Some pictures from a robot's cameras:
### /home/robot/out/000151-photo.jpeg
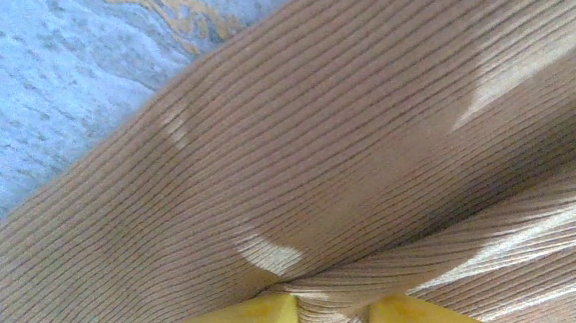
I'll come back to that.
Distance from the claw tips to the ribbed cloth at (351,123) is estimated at 50 millimetres.
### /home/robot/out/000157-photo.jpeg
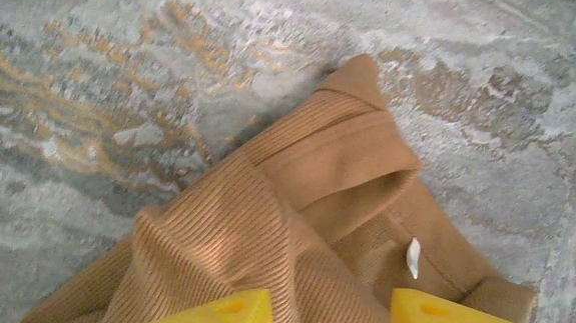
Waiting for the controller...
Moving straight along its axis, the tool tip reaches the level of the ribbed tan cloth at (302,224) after 45 millimetres.
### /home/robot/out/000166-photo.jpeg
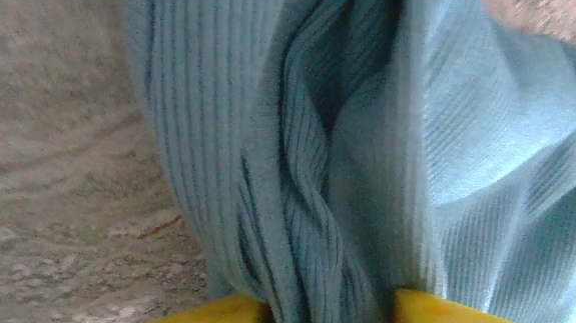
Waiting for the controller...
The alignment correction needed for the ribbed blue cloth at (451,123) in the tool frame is 27 millimetres right and 41 millimetres up.
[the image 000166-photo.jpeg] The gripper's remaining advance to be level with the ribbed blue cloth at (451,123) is 17 millimetres.
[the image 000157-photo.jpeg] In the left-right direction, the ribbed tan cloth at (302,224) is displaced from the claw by 10 millimetres left.
